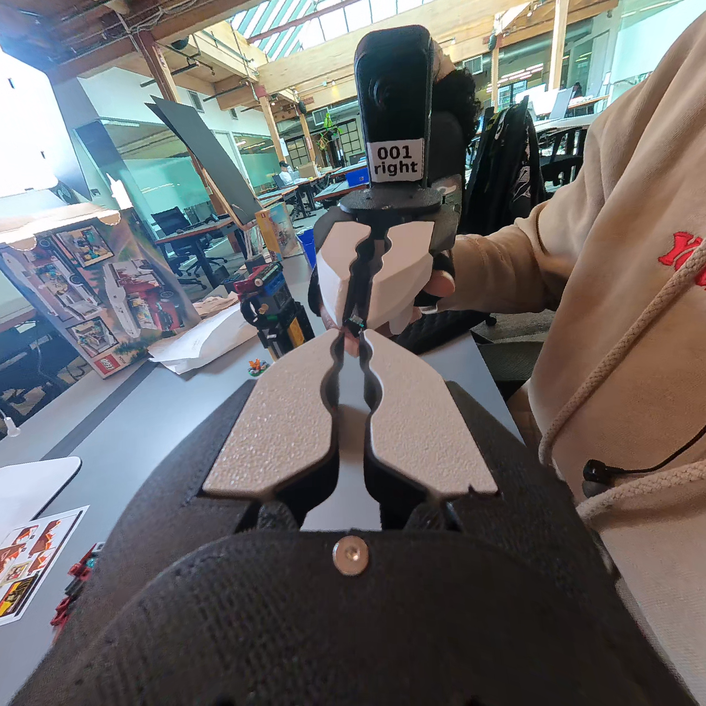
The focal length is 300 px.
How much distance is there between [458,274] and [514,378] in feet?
0.663

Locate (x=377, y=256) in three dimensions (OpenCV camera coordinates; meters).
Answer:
(0.017, -0.068, 0.209)

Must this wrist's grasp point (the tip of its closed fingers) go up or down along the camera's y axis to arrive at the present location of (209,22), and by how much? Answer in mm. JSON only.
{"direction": "up", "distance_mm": 4299}

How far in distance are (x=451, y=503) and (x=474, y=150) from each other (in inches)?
62.53

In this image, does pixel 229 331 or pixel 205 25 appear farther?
pixel 205 25

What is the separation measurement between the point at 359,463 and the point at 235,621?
249mm

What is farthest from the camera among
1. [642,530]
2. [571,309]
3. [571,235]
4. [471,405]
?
[571,235]

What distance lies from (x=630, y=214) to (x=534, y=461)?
0.217m

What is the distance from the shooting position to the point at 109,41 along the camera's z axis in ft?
12.762

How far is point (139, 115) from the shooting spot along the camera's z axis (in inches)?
190.23

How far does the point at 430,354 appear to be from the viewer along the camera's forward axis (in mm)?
391

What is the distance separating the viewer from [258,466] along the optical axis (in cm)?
6.8

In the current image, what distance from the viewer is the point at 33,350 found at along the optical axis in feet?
5.769

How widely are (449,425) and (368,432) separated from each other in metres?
0.022

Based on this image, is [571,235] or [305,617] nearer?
[305,617]

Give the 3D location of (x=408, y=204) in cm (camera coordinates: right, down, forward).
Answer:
(3.7, -9.8, 19.7)

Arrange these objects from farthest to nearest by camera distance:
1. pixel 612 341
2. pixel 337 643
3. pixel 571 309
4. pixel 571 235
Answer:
pixel 571 235
pixel 571 309
pixel 612 341
pixel 337 643

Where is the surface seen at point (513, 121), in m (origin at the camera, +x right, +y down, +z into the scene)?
(0.523, -0.756, 0.967)

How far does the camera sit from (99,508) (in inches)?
12.34

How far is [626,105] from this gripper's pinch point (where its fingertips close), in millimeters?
292

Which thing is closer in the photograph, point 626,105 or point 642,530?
point 642,530

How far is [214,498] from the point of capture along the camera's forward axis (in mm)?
62

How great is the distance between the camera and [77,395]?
0.554m

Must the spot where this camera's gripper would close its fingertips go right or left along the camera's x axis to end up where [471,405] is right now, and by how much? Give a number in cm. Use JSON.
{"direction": "right", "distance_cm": 3.5}

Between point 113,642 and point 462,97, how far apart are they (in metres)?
1.381

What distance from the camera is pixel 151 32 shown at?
3.924 metres

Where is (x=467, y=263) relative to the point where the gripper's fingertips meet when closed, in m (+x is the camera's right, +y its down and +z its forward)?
(0.118, -0.083, 0.159)
